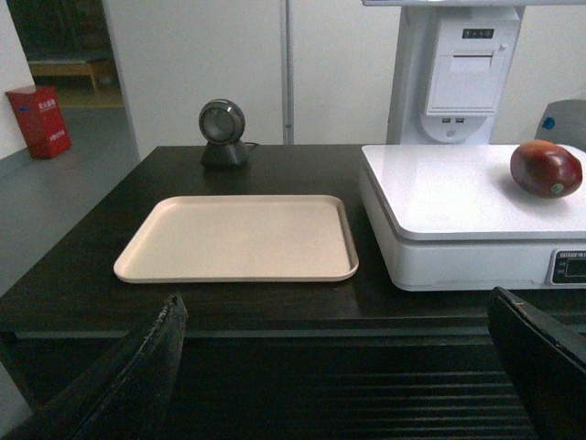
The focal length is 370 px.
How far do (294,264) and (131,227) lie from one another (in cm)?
26.9

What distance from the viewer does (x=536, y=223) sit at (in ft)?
1.247

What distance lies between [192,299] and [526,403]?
377 mm

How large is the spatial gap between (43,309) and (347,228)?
1.255ft

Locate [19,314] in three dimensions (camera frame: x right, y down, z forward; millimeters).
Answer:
(-307, 97, 398)

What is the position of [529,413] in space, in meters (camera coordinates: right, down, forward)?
(0.052, 0.043, 0.084)

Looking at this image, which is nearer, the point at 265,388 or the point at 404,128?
the point at 265,388

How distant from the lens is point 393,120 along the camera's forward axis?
27.48 inches

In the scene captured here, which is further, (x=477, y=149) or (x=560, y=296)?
(x=477, y=149)

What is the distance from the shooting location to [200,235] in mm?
531

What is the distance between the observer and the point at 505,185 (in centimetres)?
46.2

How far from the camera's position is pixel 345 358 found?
16.08 inches

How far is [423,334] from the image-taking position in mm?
397

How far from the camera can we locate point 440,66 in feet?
1.903

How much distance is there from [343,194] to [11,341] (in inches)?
19.60

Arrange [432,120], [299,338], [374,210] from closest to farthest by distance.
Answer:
[299,338]
[374,210]
[432,120]

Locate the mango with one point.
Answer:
(547, 169)

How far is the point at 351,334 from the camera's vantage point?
1.292 ft
